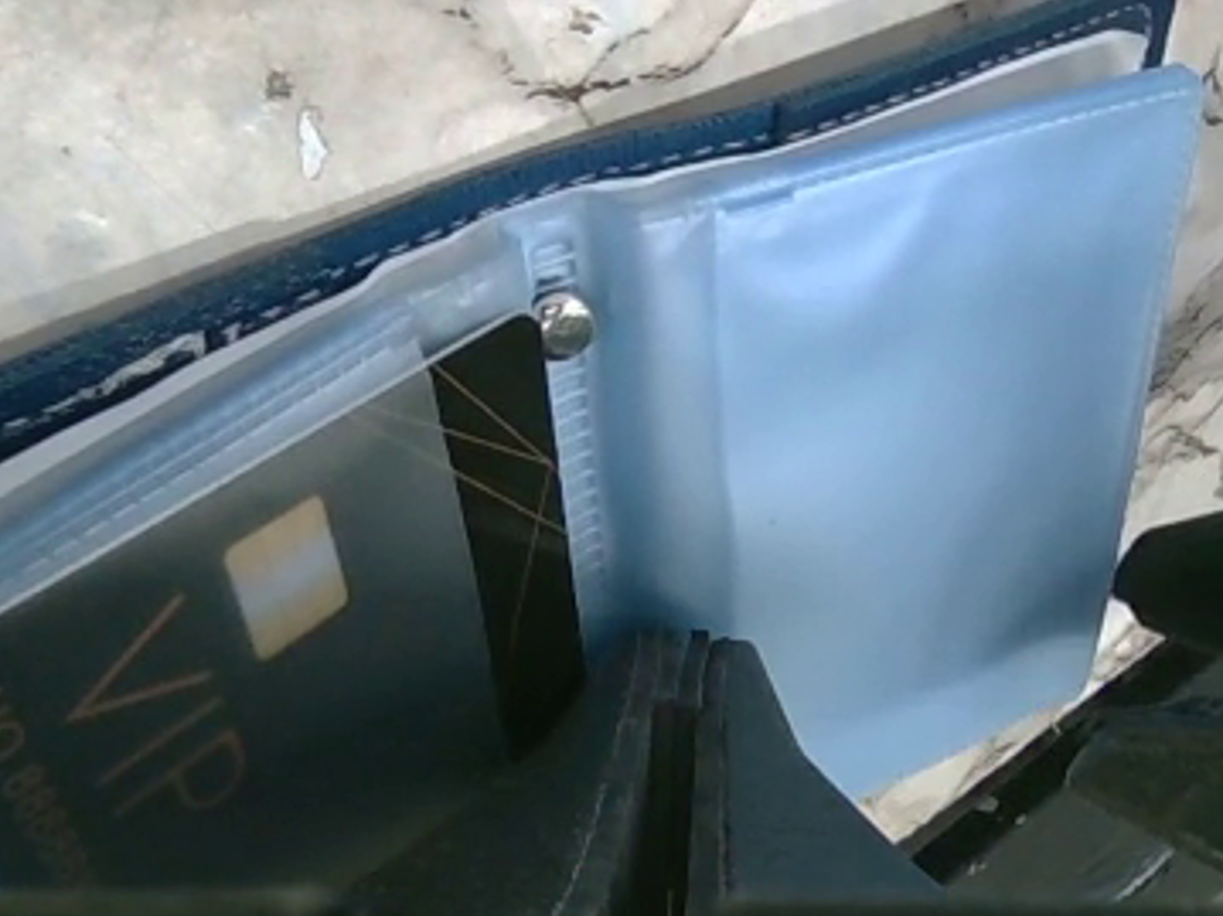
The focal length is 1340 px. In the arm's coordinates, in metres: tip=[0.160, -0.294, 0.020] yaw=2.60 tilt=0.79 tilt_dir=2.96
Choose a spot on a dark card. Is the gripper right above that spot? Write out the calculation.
Dark card: at (226, 689)
Going straight down, the gripper lands at: (636, 631)
Offset right in the picture ~ -0.049 m
Offset up in the picture ~ 0.033 m (measured in the arm's xy plane; from this camera angle, the point appears below the landing spot)
Picture right, in the arm's axes = (cos(yaw), sin(yaw)) = (cos(2.60), sin(2.60)) = (-0.857, 0.516)
Picture up, in the arm's axes = (-sin(yaw), cos(yaw)) = (-0.516, -0.857)
Move = offset right * picture right + offset up * picture up = -0.049 * (-0.857, 0.516) + 0.033 * (-0.516, -0.857) = (0.025, -0.054) m
Target = tip + move = (0.160, -0.294) + (0.025, -0.054) = (0.185, -0.348) m
Distance to move = sqrt(0.025**2 + (-0.054)**2) = 0.060 m
Lined up (within 0.02 m)? 0.060 >= 0.02, so no
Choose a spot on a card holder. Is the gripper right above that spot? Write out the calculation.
Card holder: at (1010, 42)
Going straight down, the gripper lands at: (636, 631)
Offset right in the picture ~ 0.044 m
Offset up in the picture ~ 0.060 m
Picture right, in the arm's axes = (cos(yaw), sin(yaw)) = (cos(2.60), sin(2.60)) = (-0.857, 0.516)
Picture up, in the arm's axes = (-sin(yaw), cos(yaw)) = (-0.516, -0.857)
Move = offset right * picture right + offset up * picture up = 0.044 * (-0.857, 0.516) + 0.060 * (-0.516, -0.857) = (-0.069, -0.029) m
Target = tip + move = (0.160, -0.294) + (-0.069, -0.029) = (0.091, -0.323) m
Distance to move = sqrt((-0.069)**2 + (-0.029)**2) = 0.075 m
Lined up (within 0.02 m)? 0.075 >= 0.02, so no
